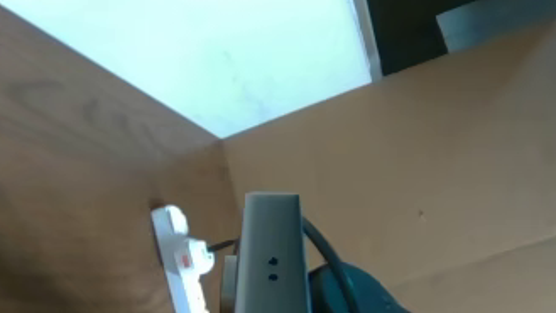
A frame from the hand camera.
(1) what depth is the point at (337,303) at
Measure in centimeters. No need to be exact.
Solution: 23
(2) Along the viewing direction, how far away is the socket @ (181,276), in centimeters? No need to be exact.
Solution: 74
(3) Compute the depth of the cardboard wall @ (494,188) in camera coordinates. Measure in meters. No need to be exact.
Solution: 1.04
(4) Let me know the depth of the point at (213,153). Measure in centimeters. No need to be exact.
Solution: 116
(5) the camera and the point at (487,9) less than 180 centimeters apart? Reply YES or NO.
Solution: YES
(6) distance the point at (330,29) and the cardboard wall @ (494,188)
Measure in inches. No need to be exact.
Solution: 17
